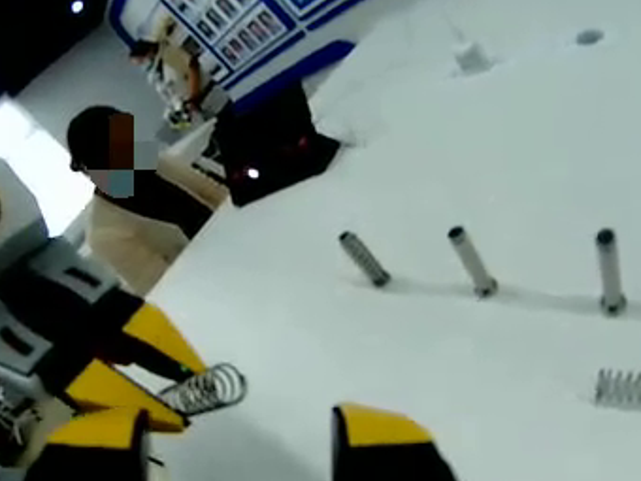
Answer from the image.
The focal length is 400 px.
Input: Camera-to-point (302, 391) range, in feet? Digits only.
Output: 1.0
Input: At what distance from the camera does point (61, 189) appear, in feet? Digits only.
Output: 11.7
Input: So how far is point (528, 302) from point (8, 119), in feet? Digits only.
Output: 15.6
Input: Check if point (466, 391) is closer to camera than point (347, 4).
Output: Yes.
